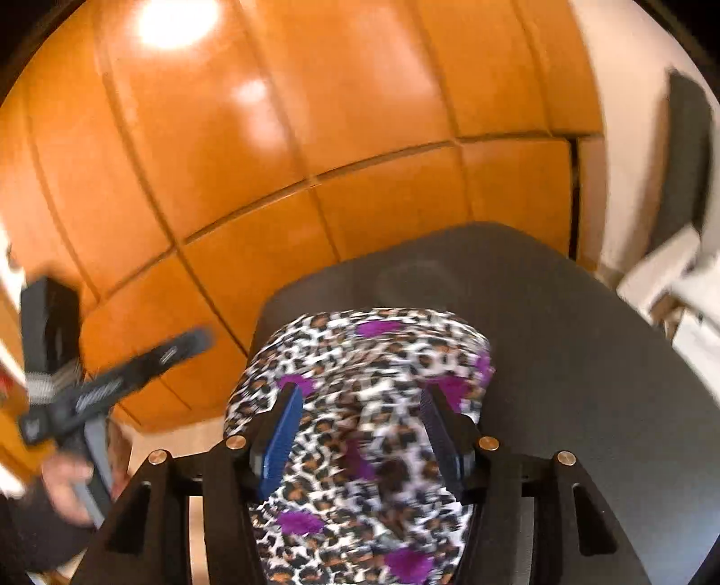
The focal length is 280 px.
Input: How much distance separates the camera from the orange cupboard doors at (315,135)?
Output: 520 millimetres
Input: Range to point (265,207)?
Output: 591 millimetres
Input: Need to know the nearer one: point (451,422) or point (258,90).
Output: Point (451,422)
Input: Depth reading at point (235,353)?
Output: 819 millimetres
